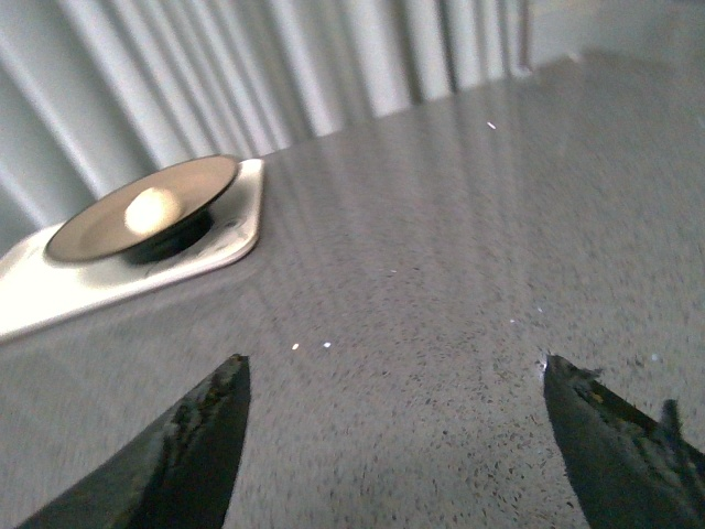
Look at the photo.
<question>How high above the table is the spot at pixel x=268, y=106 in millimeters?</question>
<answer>Its height is 70 millimetres.</answer>
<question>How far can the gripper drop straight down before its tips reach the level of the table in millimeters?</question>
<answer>The drop is 123 millimetres.</answer>
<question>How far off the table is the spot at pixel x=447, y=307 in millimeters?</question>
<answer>Its height is 0 millimetres.</answer>
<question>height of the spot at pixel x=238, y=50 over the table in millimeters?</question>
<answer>Its height is 151 millimetres.</answer>
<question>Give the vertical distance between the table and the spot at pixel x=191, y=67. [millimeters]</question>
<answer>Its height is 152 millimetres.</answer>
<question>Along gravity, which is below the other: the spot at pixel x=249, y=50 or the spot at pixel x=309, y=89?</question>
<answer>The spot at pixel x=309, y=89 is lower.</answer>
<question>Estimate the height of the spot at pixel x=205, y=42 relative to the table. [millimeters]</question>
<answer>Its height is 174 millimetres.</answer>
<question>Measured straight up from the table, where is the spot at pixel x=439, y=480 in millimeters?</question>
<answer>Its height is 0 millimetres.</answer>
